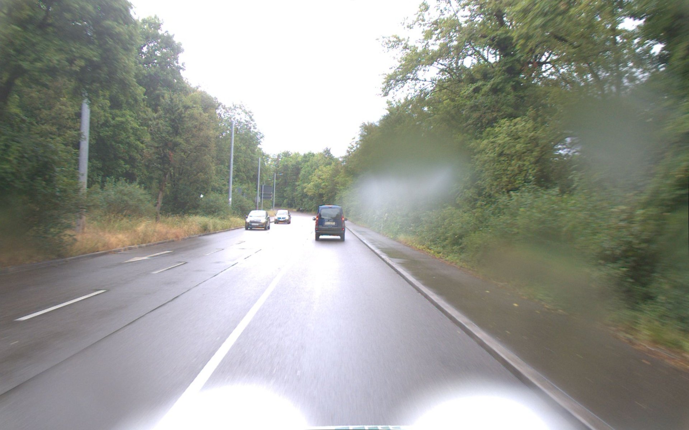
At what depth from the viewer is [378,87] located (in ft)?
86.1

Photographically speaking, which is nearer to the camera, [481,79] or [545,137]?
[545,137]

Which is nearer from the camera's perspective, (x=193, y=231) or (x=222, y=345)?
(x=222, y=345)

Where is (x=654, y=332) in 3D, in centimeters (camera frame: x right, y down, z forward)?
(349, 133, 665)

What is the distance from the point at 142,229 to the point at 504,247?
1557 centimetres

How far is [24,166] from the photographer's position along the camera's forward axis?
13494 millimetres

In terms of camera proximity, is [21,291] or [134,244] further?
[134,244]

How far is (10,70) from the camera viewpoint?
43.0ft

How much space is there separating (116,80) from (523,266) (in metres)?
11.4

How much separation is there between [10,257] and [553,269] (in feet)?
40.9

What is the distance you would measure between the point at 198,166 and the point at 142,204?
445 inches

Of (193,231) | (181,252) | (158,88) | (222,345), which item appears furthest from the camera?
(158,88)

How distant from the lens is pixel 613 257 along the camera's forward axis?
29.8 feet

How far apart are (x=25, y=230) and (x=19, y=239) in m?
0.34

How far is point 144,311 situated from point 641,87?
7.58 m

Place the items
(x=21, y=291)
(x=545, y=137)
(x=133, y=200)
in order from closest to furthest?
(x=21, y=291), (x=545, y=137), (x=133, y=200)

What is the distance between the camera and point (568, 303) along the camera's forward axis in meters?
9.10

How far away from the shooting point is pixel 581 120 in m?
14.1

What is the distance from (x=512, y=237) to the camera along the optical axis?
44.0ft

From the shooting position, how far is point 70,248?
16712 mm

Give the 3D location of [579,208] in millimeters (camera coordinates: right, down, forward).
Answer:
(4395, -59, 11113)

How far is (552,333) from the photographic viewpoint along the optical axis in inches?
286

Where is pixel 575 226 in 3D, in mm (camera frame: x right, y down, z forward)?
(4193, 269, 10793)
